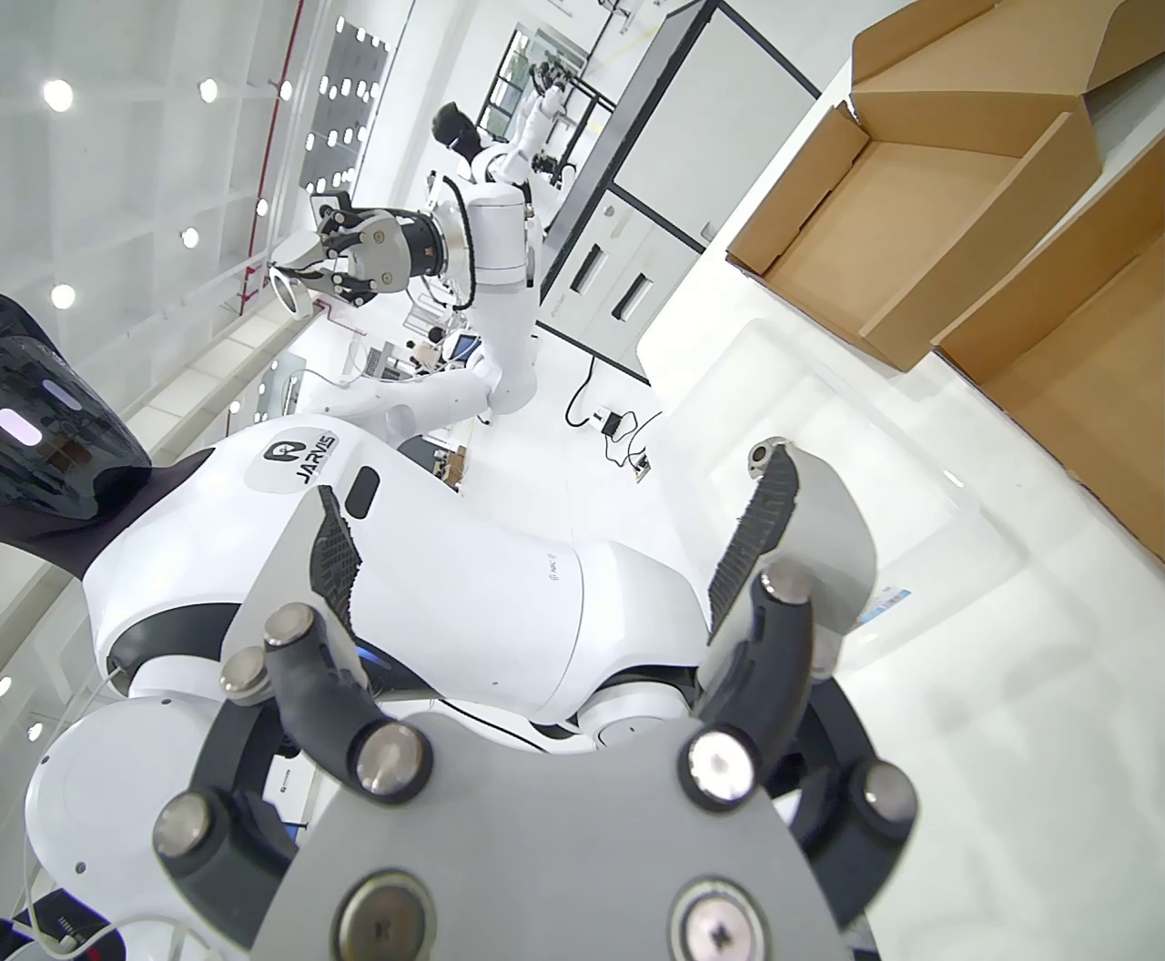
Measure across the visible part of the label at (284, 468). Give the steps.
Real size ≈ 8.4 cm
Edge pixels: (262, 491), (323, 430)
Size in pixels = √((323 − 262)² + (491 − 430)²) = 86 px
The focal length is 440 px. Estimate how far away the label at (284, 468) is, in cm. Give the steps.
Distance from the camera = focal length × real size ÷ size in pixels = 440 × 8.4 ÷ 86 = 43.0 cm
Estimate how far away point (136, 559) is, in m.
0.346
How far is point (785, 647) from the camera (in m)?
0.066
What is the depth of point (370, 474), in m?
0.444
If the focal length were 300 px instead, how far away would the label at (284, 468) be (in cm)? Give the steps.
Distance from the camera = focal length × real size ÷ size in pixels = 300 × 8.4 ÷ 86 = 29.3 cm
